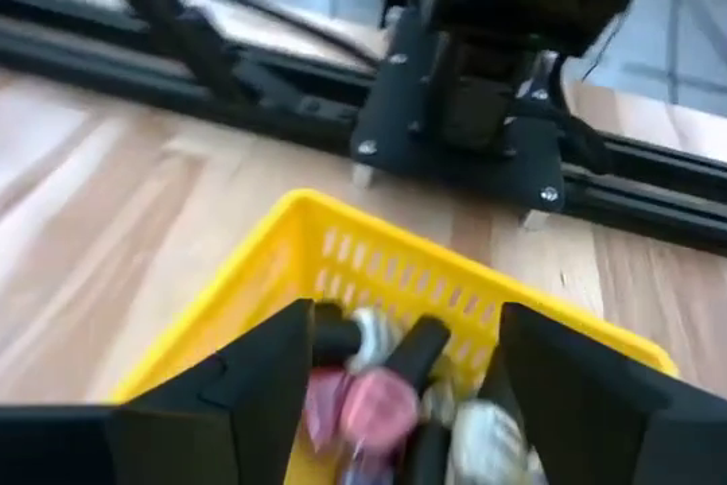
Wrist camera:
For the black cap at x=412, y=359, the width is 1.5 cm.
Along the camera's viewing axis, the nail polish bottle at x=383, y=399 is 15.0 cm out.
